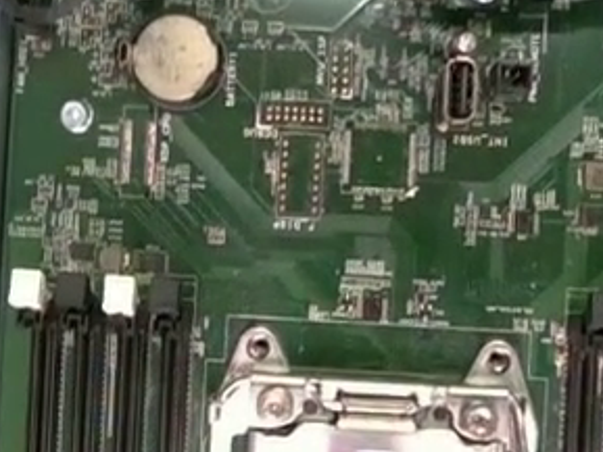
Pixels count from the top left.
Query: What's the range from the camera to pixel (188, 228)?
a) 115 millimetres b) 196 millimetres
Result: b
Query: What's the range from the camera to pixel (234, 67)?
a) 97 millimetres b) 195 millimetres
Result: b
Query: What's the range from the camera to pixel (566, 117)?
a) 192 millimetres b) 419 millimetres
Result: a
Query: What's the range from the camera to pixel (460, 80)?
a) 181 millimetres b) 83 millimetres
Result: a
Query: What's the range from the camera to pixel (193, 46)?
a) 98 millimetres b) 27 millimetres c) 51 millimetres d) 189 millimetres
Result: d
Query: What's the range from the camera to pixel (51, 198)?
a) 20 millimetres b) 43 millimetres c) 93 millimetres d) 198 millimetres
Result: d
